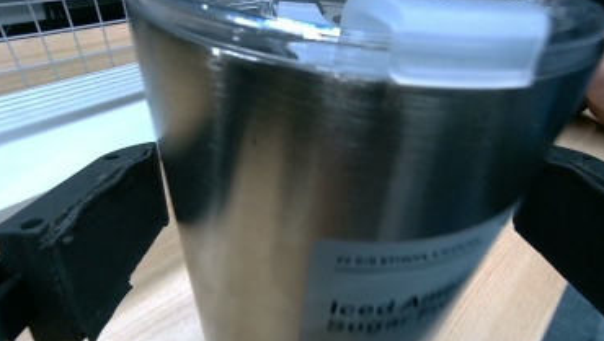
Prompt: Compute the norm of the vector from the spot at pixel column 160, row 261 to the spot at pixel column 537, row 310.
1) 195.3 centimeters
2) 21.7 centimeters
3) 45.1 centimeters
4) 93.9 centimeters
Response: 2

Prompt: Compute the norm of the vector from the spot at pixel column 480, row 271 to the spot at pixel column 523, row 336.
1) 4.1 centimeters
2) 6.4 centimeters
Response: 1

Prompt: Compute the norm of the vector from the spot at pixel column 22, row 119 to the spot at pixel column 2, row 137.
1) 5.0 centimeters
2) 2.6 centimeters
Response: 2

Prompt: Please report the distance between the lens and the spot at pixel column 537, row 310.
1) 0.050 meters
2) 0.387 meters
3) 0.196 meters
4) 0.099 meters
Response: 3

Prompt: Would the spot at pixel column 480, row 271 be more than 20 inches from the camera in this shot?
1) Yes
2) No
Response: 2

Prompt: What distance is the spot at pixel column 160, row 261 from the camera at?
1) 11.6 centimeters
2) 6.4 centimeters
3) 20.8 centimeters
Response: 3

